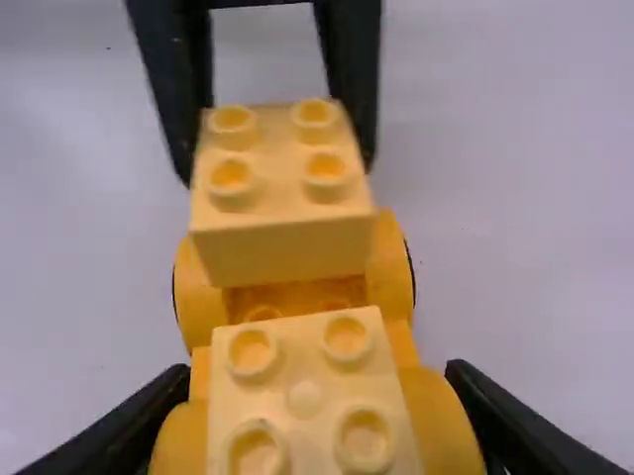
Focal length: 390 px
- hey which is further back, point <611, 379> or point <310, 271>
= point <611, 379>
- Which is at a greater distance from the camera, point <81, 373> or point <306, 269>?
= point <81, 373>
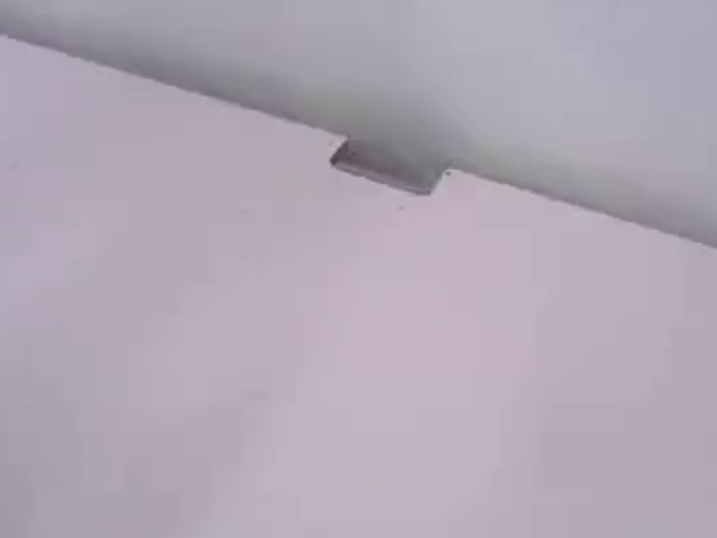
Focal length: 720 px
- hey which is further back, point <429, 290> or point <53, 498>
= point <429, 290>
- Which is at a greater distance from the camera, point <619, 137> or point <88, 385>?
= point <619, 137>
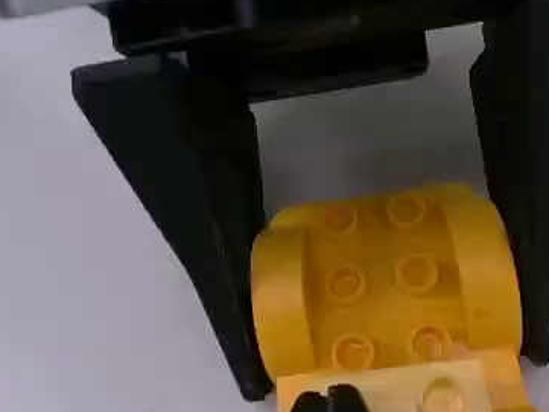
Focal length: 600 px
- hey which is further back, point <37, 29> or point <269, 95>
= point <37, 29>
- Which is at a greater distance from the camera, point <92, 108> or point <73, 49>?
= point <73, 49>
